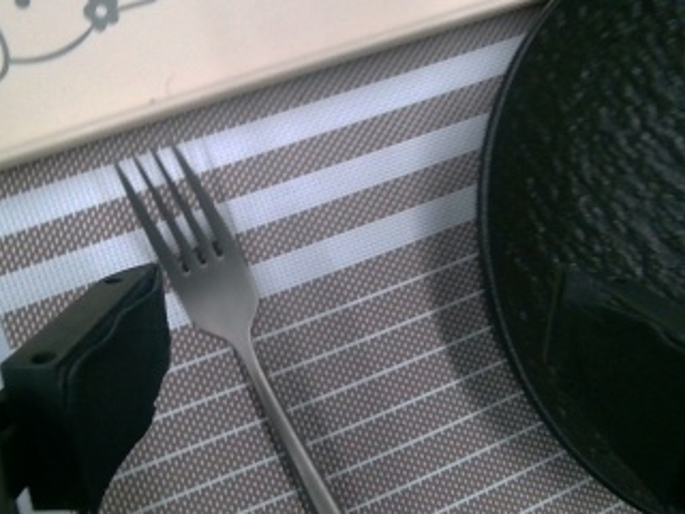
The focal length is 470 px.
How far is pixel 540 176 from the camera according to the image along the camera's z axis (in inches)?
6.16

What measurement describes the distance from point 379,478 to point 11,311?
132 mm

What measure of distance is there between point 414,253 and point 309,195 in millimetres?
42

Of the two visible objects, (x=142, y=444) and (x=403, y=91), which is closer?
(x=142, y=444)

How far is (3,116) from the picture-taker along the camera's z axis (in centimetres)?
13.8

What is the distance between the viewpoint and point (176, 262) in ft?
0.476

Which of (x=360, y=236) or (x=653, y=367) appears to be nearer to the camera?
(x=653, y=367)

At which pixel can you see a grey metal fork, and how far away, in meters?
(215, 311), 0.148 meters

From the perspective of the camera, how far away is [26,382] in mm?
59

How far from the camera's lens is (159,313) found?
8.7 cm

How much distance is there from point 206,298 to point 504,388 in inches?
4.29

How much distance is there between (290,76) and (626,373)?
128 mm

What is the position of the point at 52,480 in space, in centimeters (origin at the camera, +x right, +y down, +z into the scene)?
(-4.1, 3.1, 6.2)

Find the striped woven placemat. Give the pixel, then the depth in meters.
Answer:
(375, 266), 0.161 meters

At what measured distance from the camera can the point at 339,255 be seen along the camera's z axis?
0.159 meters

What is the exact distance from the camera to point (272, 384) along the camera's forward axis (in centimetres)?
15.0

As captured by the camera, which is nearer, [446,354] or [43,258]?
[43,258]

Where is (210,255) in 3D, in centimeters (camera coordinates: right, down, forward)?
(-4.2, 0.0, 14.7)

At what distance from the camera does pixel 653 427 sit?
0.215 ft
